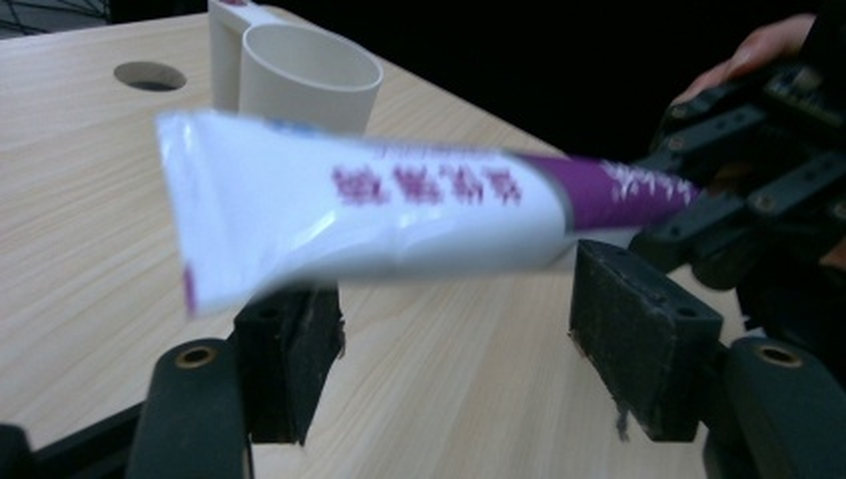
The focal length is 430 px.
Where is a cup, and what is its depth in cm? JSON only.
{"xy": [268, 80], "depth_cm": 20.7}
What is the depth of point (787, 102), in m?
0.17
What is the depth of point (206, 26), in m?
0.43
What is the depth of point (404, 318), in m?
0.25
